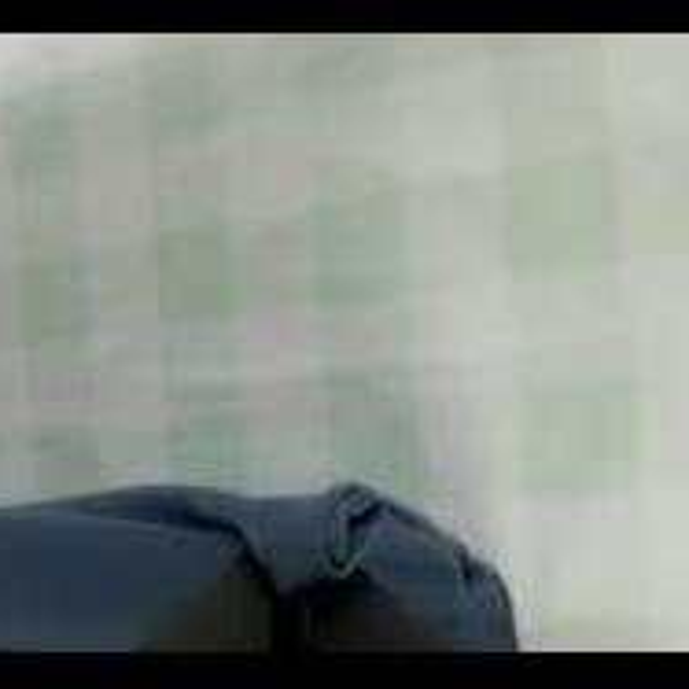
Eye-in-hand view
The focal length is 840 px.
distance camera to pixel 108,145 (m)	0.40
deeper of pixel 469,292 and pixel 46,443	pixel 46,443
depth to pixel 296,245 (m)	0.37
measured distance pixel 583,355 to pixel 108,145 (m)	0.24
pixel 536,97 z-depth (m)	0.34
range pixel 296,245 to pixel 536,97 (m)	0.11
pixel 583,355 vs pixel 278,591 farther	pixel 583,355
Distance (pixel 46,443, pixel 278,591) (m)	0.28
